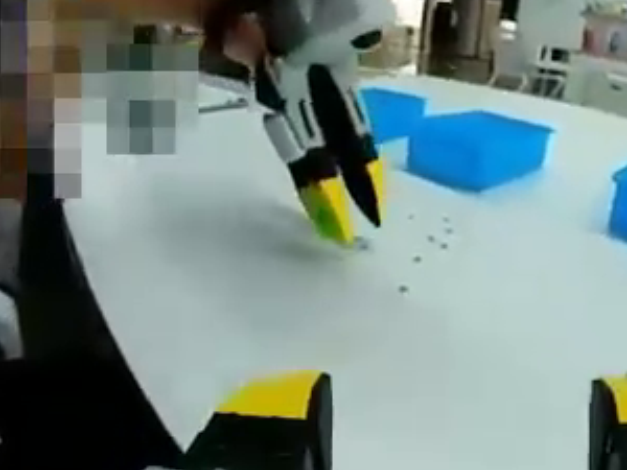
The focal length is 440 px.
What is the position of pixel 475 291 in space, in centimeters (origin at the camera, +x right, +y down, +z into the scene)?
(10.6, 3.9, 27.8)

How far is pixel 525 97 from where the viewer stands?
1047 mm

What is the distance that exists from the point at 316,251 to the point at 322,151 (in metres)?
0.084

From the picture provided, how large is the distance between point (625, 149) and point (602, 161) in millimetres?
130

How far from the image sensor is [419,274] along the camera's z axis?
0.301 m

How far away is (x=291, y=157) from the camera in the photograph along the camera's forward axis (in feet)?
0.932

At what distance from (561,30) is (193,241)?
14.809ft

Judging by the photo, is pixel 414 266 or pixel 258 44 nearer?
pixel 258 44

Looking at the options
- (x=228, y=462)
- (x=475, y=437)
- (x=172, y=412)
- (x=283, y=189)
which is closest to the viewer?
(x=228, y=462)

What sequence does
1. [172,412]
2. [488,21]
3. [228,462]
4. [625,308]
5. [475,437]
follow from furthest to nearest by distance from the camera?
[488,21]
[625,308]
[172,412]
[475,437]
[228,462]

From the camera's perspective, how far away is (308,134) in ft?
0.922

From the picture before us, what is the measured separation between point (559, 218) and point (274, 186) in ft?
0.941

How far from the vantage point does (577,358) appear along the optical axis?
8.14 inches

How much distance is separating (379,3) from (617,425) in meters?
0.256

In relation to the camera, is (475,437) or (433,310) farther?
(433,310)

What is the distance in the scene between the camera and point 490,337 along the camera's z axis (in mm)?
235

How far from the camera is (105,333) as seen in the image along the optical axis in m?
0.246

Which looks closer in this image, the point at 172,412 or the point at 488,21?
the point at 172,412

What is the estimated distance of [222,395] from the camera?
8.21 inches

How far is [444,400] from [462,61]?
4.571m

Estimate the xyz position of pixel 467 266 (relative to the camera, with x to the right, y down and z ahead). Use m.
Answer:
(0.111, 0.024, 0.306)

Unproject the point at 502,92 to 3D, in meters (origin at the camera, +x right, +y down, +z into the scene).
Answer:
(0.512, -0.394, 1.085)

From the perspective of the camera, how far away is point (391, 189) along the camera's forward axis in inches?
17.54
